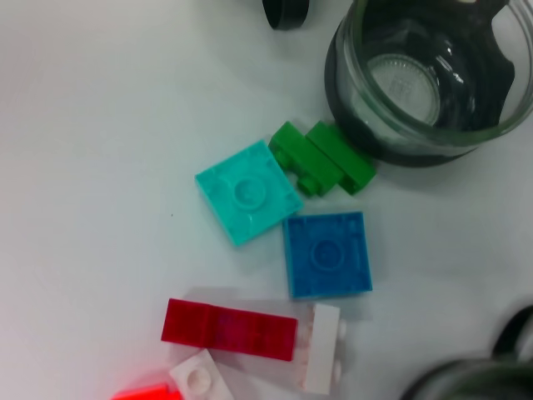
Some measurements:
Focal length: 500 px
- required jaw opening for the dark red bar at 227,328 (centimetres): 1.5
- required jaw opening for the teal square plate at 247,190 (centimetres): 3.2
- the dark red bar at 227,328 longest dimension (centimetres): 4.8
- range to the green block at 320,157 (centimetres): 20.0
